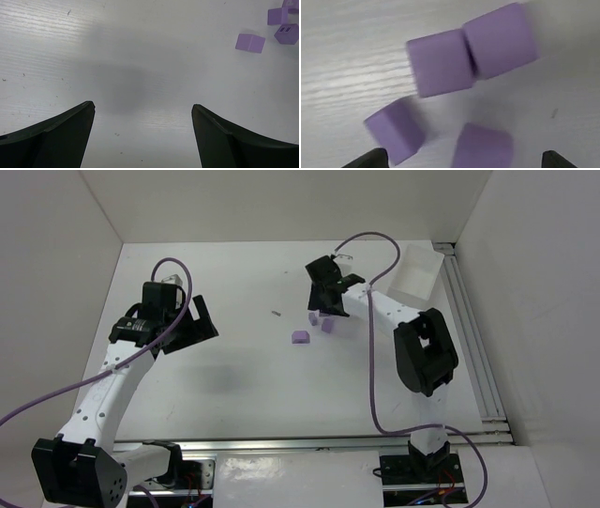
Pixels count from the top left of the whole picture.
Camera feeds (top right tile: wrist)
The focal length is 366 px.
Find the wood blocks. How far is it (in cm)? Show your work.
Position in the image: (440, 63)
Opposite edges: (412, 70), (469, 56)
Span in the image = √((469 − 412)² + (70 − 56)²) = 59 px
Real span ≈ 2.9 cm
Depth = focal length × real span ÷ span in the image = 366 × 2.9 ÷ 59 = 18.0 cm
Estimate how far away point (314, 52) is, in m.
0.21
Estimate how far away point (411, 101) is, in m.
0.22
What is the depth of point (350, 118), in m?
0.22
